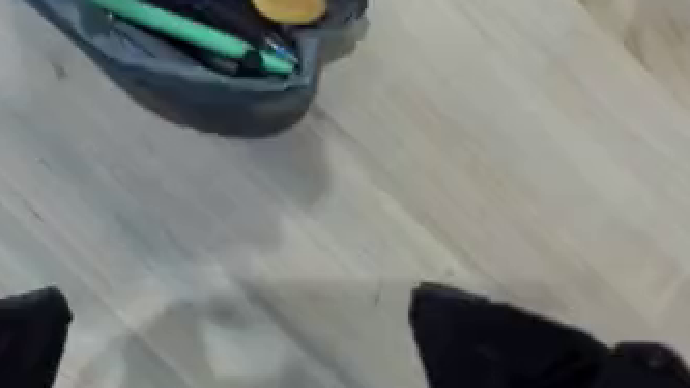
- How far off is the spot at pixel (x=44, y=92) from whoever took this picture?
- 38.0 centimetres.
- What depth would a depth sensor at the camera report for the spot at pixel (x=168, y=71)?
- 30.5 centimetres.
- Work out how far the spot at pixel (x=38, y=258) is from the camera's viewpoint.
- 37.5 centimetres.
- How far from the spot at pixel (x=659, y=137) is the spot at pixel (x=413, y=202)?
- 13.0 centimetres.
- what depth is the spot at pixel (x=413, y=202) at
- 40.1 centimetres.
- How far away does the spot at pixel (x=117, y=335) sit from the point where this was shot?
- 37.8 centimetres.
